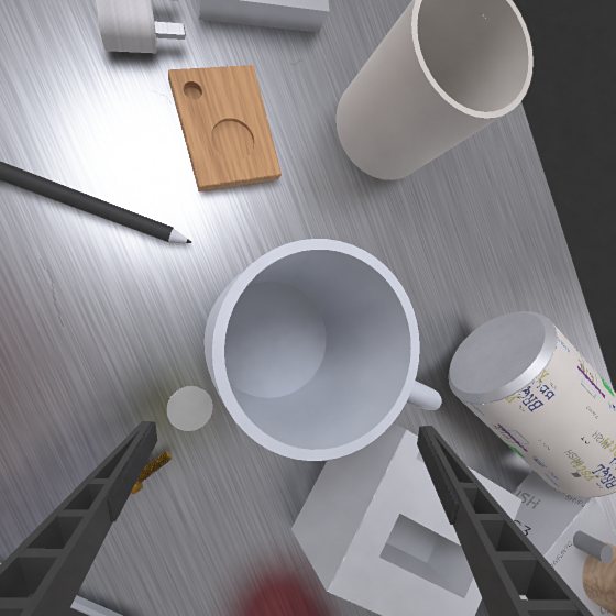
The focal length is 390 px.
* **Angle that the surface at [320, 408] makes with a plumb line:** 3 deg
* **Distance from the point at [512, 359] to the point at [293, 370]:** 5.2 in
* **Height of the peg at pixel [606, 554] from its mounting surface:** 0.7 in
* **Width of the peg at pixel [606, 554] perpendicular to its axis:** 0.4 in
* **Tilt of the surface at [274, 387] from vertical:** 90 deg
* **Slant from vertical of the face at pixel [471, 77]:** 0 deg
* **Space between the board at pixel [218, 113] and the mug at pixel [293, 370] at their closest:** 2.2 in
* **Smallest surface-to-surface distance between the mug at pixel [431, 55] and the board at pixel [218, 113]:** 1.9 in
